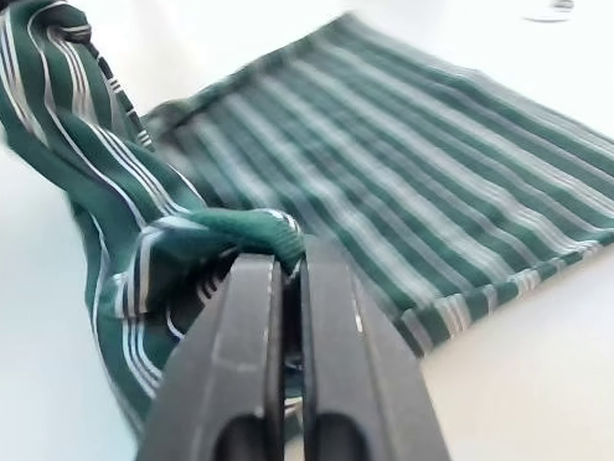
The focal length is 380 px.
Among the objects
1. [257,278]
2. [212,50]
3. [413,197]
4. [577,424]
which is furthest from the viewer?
[212,50]

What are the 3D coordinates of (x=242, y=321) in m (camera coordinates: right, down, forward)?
(-0.011, 0.016, 0.065)

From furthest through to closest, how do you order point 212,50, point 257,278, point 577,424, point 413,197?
point 212,50
point 413,197
point 577,424
point 257,278

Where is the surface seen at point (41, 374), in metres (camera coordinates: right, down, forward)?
(-0.147, 0.080, 0.197)

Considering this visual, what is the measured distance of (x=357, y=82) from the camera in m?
0.34

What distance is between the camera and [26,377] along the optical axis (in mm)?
197

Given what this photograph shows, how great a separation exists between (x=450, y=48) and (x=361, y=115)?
0.12 m

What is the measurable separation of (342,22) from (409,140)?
0.655 feet

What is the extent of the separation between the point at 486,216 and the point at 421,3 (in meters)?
0.30

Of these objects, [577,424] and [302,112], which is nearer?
[577,424]

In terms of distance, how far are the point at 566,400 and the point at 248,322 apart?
0.16 metres

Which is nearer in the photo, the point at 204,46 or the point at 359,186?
the point at 359,186

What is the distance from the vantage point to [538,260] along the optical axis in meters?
0.20

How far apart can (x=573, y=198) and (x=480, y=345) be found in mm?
108

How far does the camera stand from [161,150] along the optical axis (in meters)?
0.30

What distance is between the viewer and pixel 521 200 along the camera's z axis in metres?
0.23

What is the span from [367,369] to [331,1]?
0.47 m

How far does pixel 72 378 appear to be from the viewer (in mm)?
194

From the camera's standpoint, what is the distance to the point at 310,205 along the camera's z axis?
0.24 metres

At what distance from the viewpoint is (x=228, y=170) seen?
10.81 inches

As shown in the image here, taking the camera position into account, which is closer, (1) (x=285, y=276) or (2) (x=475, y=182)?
(1) (x=285, y=276)

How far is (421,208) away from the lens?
0.765 feet

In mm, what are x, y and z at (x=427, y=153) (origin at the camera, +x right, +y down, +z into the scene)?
(82, -53, 267)
